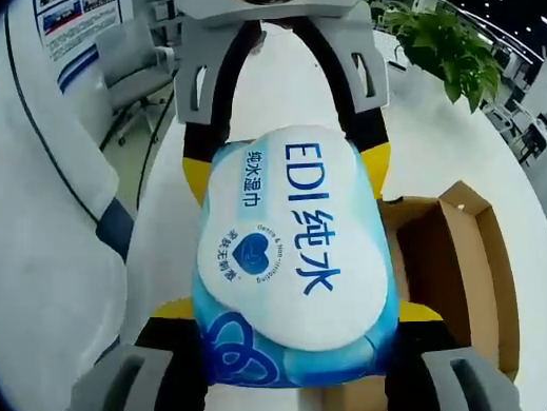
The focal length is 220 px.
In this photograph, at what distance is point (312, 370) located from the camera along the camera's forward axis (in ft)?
0.203

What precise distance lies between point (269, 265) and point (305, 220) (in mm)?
22

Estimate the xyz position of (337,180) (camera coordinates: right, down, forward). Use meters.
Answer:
(0.028, -0.011, 0.094)

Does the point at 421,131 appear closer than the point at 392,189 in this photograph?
No

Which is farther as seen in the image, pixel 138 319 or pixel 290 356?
pixel 138 319

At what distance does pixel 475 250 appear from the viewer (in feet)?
0.698

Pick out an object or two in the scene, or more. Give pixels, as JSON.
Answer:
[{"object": "potted plant", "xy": [452, 45]}]

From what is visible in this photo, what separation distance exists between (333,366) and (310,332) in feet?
0.063

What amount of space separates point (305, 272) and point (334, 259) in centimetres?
1.1

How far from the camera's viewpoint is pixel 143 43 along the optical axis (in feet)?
4.074

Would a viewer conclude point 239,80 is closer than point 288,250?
No

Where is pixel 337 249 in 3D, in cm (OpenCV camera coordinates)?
(2.3, 1.6, 7.6)

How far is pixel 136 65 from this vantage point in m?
1.381

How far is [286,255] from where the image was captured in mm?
76

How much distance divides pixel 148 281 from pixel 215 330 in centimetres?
24.0

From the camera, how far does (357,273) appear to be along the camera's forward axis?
0.070m

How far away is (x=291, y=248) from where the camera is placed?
0.254 ft

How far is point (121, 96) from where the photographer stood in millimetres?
1211
